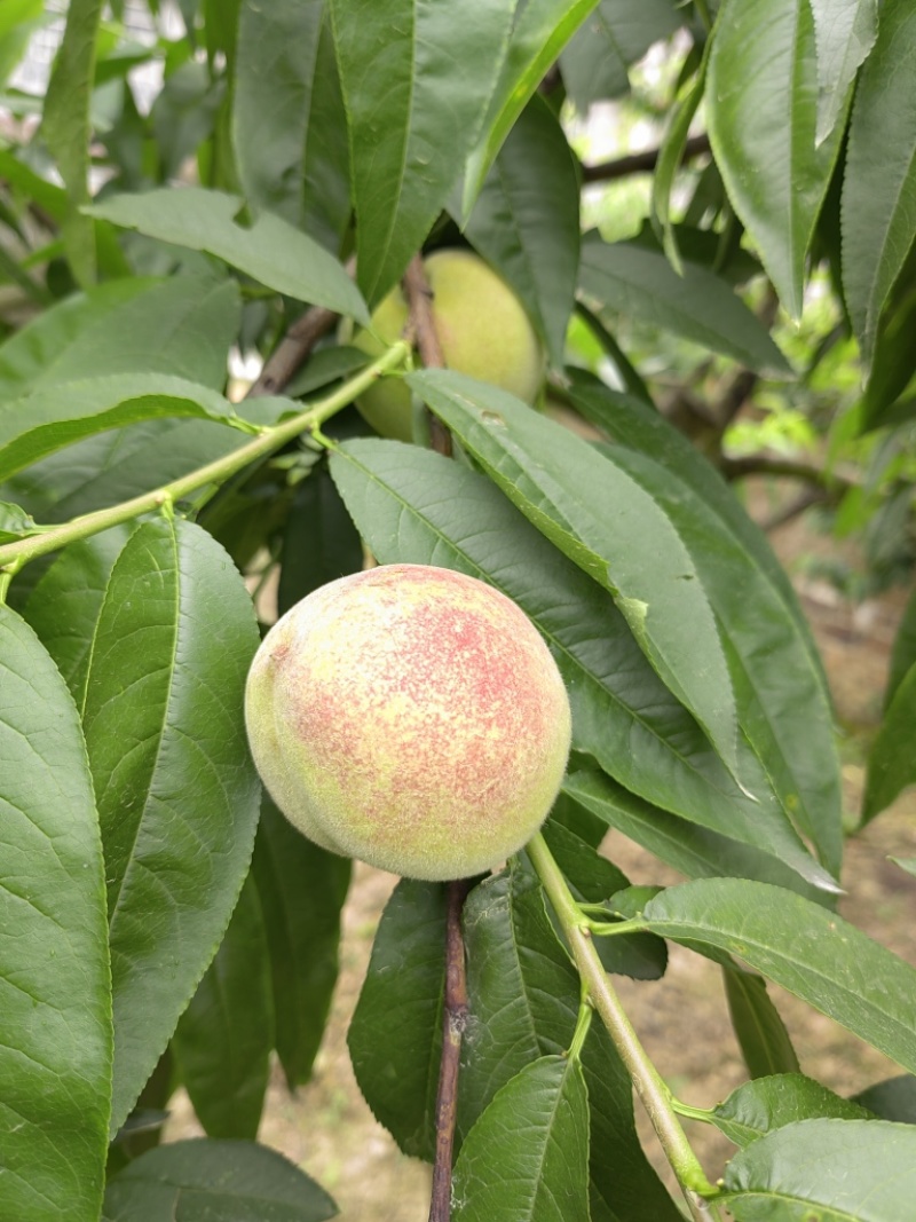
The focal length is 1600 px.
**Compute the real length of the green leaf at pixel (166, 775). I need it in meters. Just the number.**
0.119

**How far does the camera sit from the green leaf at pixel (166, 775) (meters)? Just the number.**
0.309

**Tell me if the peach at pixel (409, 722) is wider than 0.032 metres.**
yes

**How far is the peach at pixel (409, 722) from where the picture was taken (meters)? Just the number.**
0.293

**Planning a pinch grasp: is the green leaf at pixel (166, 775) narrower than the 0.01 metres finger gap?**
no

